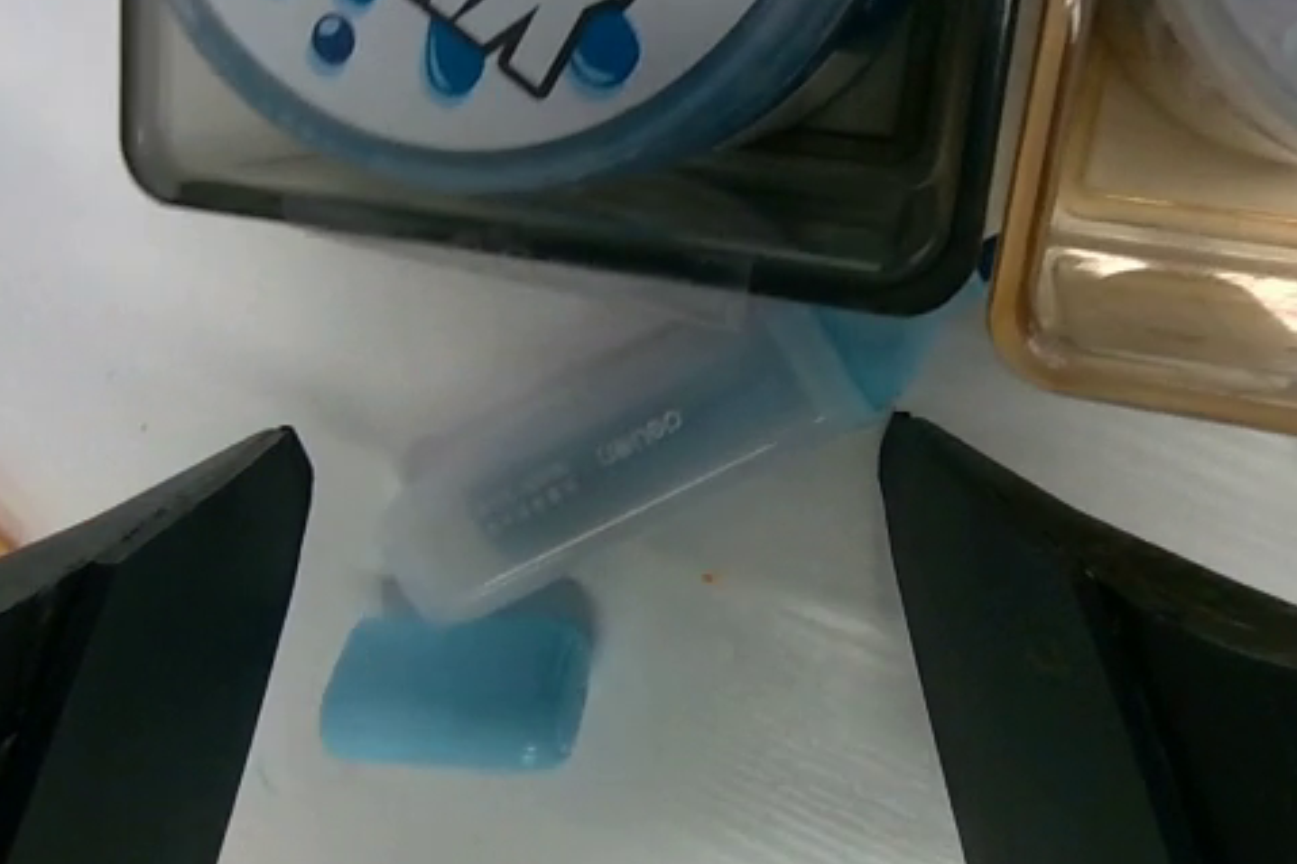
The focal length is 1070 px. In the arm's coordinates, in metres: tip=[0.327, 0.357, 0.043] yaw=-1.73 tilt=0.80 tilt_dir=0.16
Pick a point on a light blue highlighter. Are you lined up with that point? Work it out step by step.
Light blue highlighter: at (483, 694)
Where the gripper would land if lowered vertically: (625, 426)
Gap right in the image ≈ -0.021 m
Gap up in the image ≈ -0.043 m
Image right, in the arm's axes = (cos(yaw), sin(yaw)) = (cos(-1.73), sin(-1.73)) = (-0.159, -0.987)
Image up, in the arm's axes = (-sin(yaw), cos(yaw)) = (0.987, -0.159)
Move = gap right × image right + gap up × image up = -0.021 × (-0.159, -0.987) + (-0.043) × (0.987, -0.159) = (-0.039, 0.028) m
Goal = tip + move = (0.327, 0.357) + (-0.039, 0.028) = (0.288, 0.385) m
Length of the move = √((-0.039)² + 0.028²) = 0.048 m
Lined up (within 0.02 m)? 0.048 ≥ 0.02, so no
